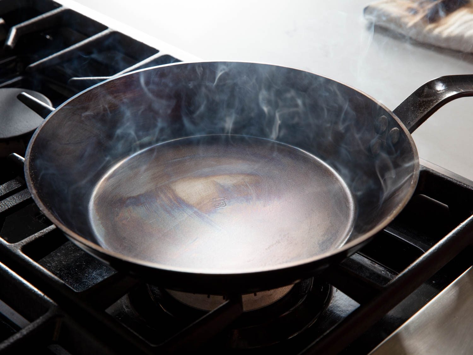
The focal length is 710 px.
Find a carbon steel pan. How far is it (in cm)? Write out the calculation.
Pixel: (224, 174)
Opposite edges: (28, 177), (416, 167)
Span in the image = √((416 − 28)² + (177 − 167)²) = 388 px
Real span ≈ 33.0 cm
Depth = focal length × real span ÷ span in the image = 710 × 33.0 ÷ 388 = 60.4 cm
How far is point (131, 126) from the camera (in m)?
0.667
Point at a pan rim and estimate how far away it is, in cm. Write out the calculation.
Pixel: (223, 273)
Opposite edges: (32, 196), (413, 193)
Span in the image = √((413 − 32)² + (196 − 193)²) = 381 px
Real span ≈ 23.2 cm
Depth = focal length × real span ÷ span in the image = 710 × 23.2 ÷ 381 = 43.2 cm
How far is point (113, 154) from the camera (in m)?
0.658
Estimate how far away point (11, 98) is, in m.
0.714
